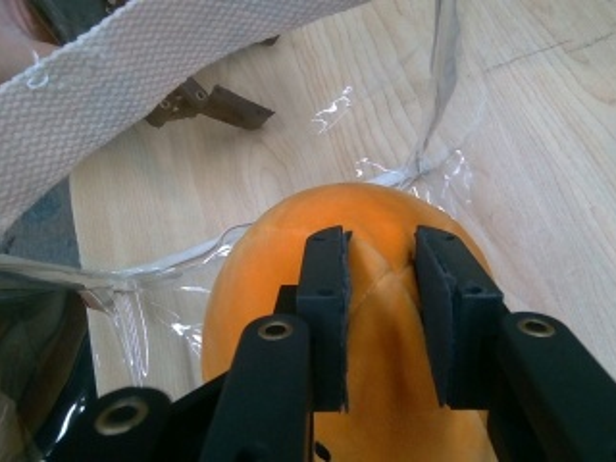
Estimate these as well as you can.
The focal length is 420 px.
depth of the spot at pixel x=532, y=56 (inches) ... 10.5
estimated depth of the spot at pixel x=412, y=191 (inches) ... 9.9
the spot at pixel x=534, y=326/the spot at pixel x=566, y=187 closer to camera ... spot at pixel x=534, y=326
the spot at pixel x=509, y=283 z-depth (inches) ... 8.8
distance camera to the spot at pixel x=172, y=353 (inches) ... 9.7
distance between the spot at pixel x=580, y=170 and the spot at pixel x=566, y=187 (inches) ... 0.6
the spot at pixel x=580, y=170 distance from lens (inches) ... 9.3
